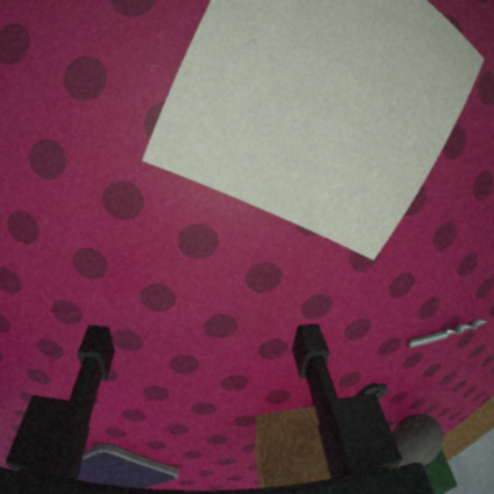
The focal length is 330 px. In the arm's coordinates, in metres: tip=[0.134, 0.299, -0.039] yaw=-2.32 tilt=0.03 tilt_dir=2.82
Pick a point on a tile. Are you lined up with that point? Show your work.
Tile: pixel (317, 109)
Spot straight below the gripper: (202, 311)
Gap right in the image ≈ 0.036 m
Gap up in the image ≈ 0.084 m
Image right, in the arm's axes = (cos(yaw), sin(yaw)) = (cos(-2.32), sin(-2.32)) = (-0.681, -0.732)
Image up, in the arm's axes = (-sin(yaw), cos(yaw)) = (0.732, -0.681)
Move = gap right × image right + gap up × image up = 0.036 × (-0.681, -0.732) + 0.084 × (0.732, -0.681) = (0.037, -0.084) m
Goal = tip + move = (0.134, 0.299) + (0.037, -0.084) = (0.171, 0.215) m
Length of the move = √(0.037² + (-0.084)²) = 0.092 m
Lined up (within 0.02 m)? 0.092 ≥ 0.02, so no
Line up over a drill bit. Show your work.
Drill bit: pixel (442, 334)
Spot straight below the gripper: (202, 311)
Gap right in the image ≈ 0.138 m
Gap up in the image ≈ -0.025 m
Image right, in the arm's axes = (cos(yaw), sin(yaw)) = (cos(-2.32), sin(-2.32)) = (-0.681, -0.732)
Image up, in the arm's axes = (-sin(yaw), cos(yaw)) = (0.732, -0.681)
Move = gap right × image right + gap up × image up = 0.138 × (-0.681, -0.732) + (-0.025) × (0.732, -0.681) = (-0.112, -0.084) m
Goal = tip + move = (0.134, 0.299) + (-0.112, -0.084) = (0.022, 0.215) m
Length of the move = √((-0.112)² + (-0.084)²) = 0.140 m
Already lined up (within 0.02 m)? 0.140 ≥ 0.02, so no
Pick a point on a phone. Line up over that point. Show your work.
Phone: pixel (122, 468)
Spot straight below the gripper: (202, 311)
Gap right in the image ≈ -0.065 m
Gap up in the image ≈ -0.165 m
Image right, in the arm's axes = (cos(yaw), sin(yaw)) = (cos(-2.32), sin(-2.32)) = (-0.681, -0.732)
Image up, in the arm's axes = (-sin(yaw), cos(yaw)) = (0.732, -0.681)
Move = gap right × image right + gap up × image up = -0.065 × (-0.681, -0.732) + (-0.165) × (0.732, -0.681) = (-0.077, 0.160) m
Goal = tip + move = (0.134, 0.299) + (-0.077, 0.160) = (0.057, 0.459) m
Length of the move = √((-0.077)² + 0.160²) = 0.178 m
Already lined up (within 0.02 m)? 0.178 ≥ 0.02, so no
